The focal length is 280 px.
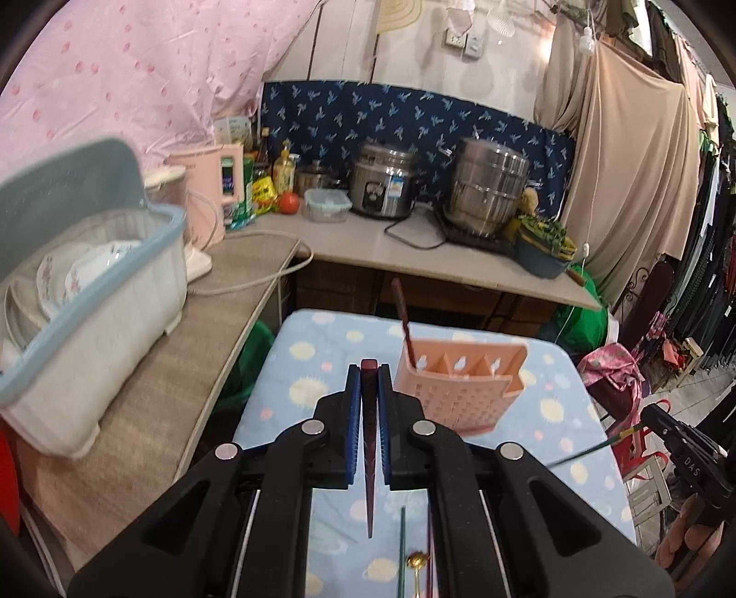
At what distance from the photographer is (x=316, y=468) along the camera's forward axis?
63 mm

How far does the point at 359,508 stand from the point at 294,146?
4.241 ft

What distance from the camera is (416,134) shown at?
1029 mm

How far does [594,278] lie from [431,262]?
1138mm

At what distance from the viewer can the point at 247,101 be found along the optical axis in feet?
2.843

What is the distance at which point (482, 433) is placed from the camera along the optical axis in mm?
390

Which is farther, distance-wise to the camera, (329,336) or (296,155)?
(296,155)

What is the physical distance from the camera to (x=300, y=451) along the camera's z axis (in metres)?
0.064

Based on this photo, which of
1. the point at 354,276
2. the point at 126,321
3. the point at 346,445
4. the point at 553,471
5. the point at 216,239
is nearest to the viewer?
the point at 346,445

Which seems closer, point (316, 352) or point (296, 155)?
point (316, 352)

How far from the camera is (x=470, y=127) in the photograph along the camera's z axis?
0.984 meters

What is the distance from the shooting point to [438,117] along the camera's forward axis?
0.976 m

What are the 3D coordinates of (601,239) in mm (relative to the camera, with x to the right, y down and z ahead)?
(1175, -294, 1045)

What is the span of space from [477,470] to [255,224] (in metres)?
0.895

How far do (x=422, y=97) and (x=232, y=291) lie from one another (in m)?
1.032

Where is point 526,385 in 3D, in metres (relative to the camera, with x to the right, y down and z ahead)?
(0.314, 0.175, 0.483)

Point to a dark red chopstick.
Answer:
(369, 460)

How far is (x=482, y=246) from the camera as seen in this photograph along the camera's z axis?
91.2 centimetres

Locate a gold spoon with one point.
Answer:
[416, 558]
